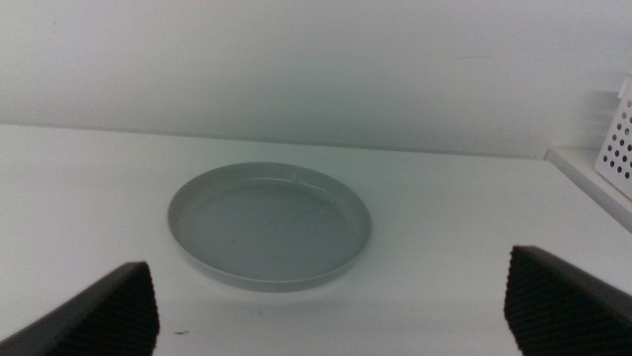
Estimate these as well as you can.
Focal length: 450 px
The Euclidean distance from the gripper fingertips to the grey bowl seen at 269,221 is 0.318 meters.
